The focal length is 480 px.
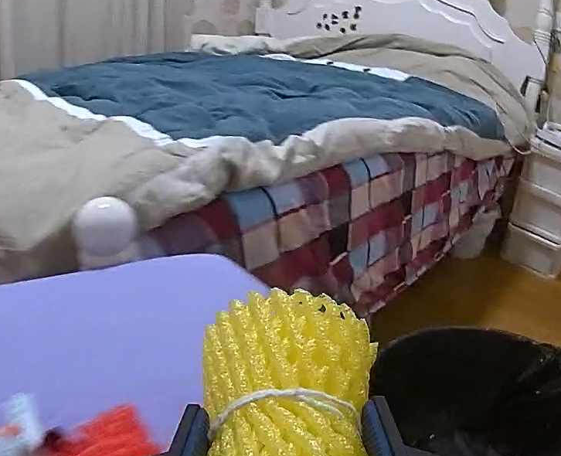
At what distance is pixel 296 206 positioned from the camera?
68.5 cm

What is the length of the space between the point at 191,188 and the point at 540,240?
1.611m

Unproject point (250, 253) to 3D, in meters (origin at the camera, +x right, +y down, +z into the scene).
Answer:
(-0.039, 0.034, 0.628)

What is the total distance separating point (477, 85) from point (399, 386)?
1466mm

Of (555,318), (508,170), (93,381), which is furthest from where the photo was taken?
(508,170)

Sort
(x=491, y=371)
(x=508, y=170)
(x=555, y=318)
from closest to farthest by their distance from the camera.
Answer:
(x=491, y=371)
(x=555, y=318)
(x=508, y=170)

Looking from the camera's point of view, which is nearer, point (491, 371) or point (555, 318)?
point (491, 371)

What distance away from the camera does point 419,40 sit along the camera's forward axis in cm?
181.4

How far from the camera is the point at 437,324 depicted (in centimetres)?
140.5

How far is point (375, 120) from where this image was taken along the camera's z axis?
84.9 centimetres

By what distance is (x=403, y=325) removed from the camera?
1385 millimetres

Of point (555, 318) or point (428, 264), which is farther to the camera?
point (555, 318)

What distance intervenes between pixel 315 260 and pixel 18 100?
789 millimetres

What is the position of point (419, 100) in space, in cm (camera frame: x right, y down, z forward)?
(35.5, -33.7, 116.6)

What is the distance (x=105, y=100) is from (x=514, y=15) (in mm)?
1783

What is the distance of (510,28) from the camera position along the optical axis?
1.782 metres

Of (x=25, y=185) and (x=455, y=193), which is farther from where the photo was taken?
(x=455, y=193)

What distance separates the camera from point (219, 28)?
2634mm

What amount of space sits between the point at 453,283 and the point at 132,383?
1.533 m

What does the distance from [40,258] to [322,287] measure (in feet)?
1.571

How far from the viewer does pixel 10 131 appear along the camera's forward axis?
69.8 cm

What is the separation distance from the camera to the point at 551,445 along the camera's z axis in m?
0.401

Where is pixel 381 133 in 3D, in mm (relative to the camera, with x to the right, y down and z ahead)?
(182, -176, 842)
